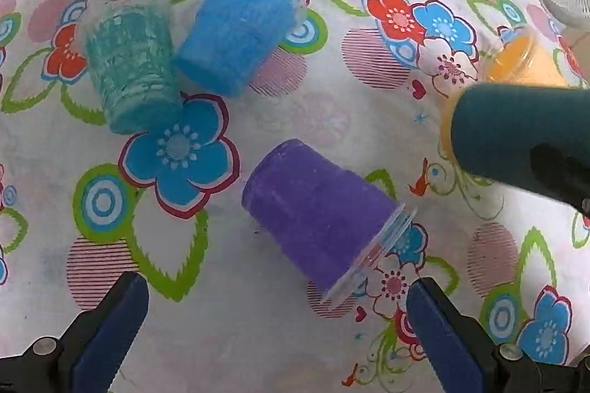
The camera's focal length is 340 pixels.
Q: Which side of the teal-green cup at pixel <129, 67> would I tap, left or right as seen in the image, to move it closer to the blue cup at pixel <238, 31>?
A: left
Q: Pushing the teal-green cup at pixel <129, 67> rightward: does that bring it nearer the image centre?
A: yes
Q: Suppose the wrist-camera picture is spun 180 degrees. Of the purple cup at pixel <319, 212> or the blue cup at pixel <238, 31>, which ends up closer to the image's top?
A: the purple cup
